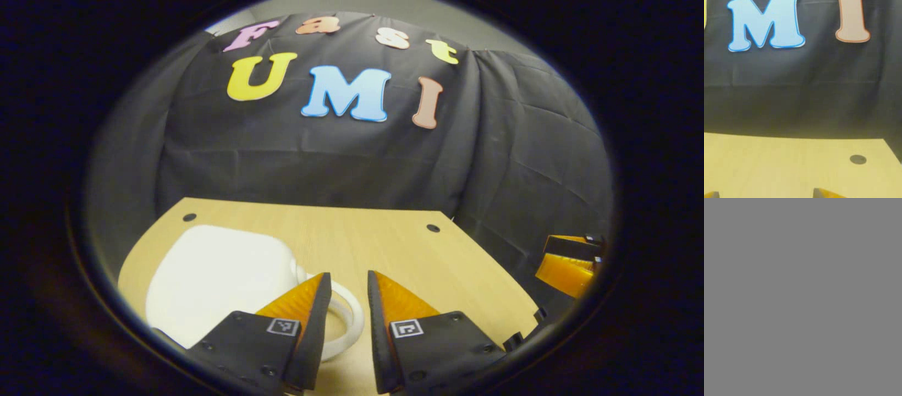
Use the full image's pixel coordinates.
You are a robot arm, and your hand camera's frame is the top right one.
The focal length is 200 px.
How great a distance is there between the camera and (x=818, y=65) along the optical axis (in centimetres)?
77.6

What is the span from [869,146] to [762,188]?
435 mm

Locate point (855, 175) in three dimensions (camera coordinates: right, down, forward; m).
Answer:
(0.163, 0.240, 0.523)

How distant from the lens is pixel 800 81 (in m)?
0.79

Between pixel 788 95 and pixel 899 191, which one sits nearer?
pixel 899 191

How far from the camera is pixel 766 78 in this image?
79.0 cm

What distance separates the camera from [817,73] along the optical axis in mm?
783

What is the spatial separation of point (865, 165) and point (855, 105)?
1.006ft

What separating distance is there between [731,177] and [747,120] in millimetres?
369

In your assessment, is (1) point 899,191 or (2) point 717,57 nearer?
(1) point 899,191

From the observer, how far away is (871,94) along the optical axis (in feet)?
2.61

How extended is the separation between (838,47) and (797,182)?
0.57 metres

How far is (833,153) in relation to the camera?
0.65 meters

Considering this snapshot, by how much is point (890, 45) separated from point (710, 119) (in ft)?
2.85

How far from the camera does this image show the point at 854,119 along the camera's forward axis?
2.685 feet

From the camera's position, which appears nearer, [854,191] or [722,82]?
[854,191]

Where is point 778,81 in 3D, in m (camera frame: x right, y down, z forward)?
(-0.097, -0.080, 0.792)

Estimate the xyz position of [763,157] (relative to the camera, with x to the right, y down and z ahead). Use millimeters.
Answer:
(-126, 212, 609)

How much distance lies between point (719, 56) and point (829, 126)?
1.878ft

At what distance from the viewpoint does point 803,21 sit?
2.426 feet

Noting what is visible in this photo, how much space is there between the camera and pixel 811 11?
0.73 meters
